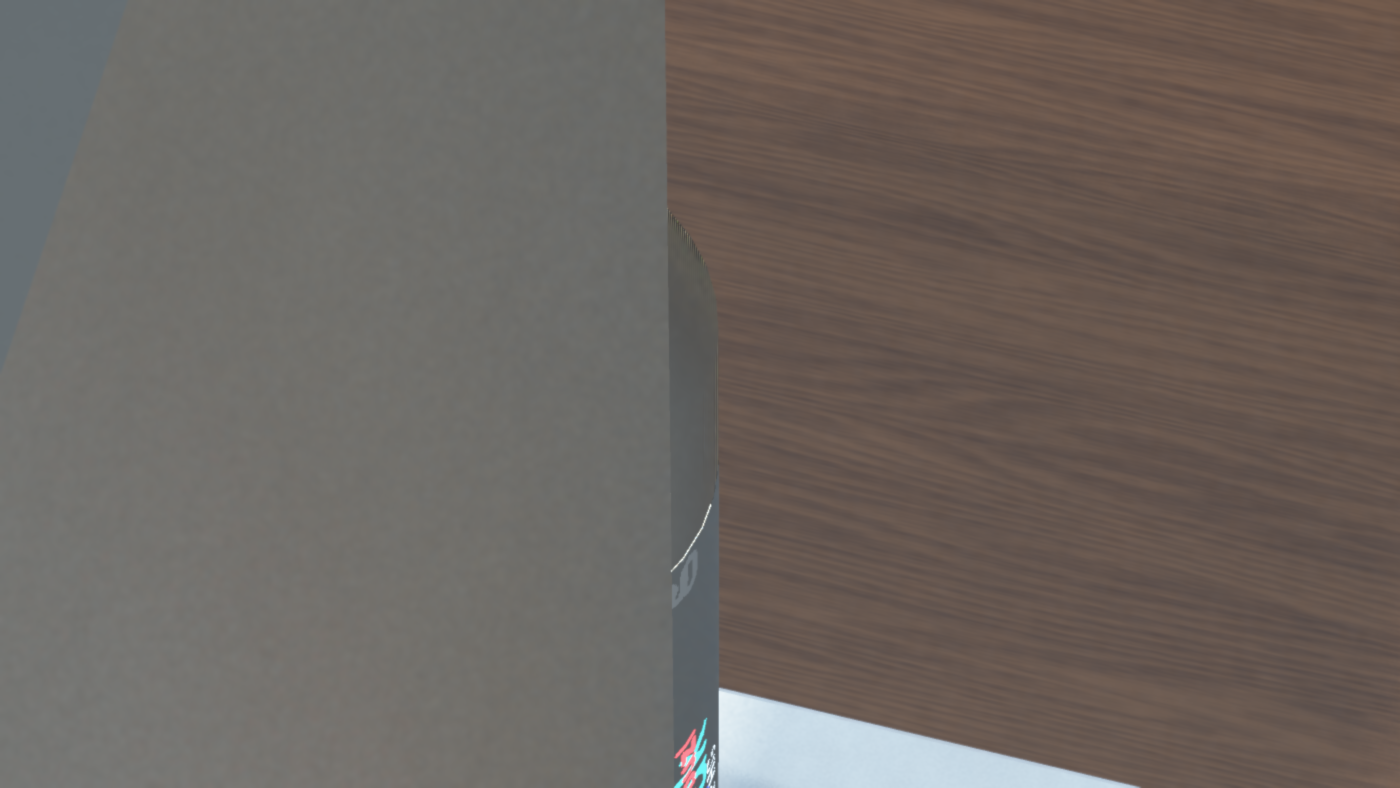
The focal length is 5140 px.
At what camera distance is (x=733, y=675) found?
177.1 cm

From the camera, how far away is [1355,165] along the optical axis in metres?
1.906

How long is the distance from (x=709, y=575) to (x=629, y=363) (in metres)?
0.181

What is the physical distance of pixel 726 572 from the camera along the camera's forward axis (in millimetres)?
1797

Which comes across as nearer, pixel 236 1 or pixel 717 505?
pixel 236 1

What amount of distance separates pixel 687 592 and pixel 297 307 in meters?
0.397

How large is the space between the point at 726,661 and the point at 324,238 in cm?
132.3

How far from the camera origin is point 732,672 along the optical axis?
177.2 cm

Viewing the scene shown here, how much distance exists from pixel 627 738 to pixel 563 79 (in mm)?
177

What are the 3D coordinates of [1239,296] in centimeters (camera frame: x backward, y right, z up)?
(-186.9, 19.6, 3.5)

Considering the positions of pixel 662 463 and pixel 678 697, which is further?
pixel 678 697

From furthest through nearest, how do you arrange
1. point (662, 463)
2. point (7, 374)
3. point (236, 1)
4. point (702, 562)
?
point (702, 562), point (662, 463), point (236, 1), point (7, 374)

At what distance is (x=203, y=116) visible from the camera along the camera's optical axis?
0.401 metres

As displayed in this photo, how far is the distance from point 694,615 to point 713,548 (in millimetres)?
12

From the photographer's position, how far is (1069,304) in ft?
6.126

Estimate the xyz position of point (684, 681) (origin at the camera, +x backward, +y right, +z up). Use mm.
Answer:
(-862, -3, -48)

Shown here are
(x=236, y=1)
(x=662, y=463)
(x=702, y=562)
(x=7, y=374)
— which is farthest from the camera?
(x=702, y=562)

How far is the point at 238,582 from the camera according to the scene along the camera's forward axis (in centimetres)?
44.2

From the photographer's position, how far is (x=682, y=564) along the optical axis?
0.834 m

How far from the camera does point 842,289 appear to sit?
1.872 metres

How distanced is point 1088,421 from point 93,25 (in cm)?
147.9

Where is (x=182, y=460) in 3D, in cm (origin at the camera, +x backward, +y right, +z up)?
(-41.2, -4.1, -0.5)
